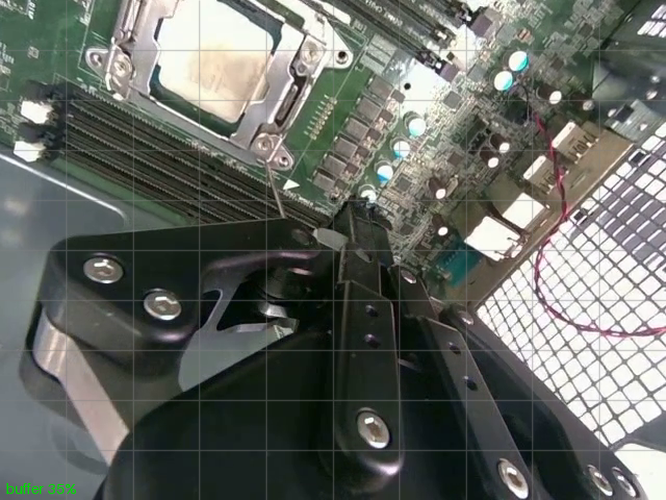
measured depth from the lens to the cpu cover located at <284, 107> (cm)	19
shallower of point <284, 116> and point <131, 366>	point <131, 366>
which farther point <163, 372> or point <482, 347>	point <482, 347>
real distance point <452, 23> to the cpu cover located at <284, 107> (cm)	8
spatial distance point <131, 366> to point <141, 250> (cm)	2
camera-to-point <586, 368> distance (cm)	14
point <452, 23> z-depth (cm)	17
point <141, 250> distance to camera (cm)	8
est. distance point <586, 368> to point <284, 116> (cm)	16
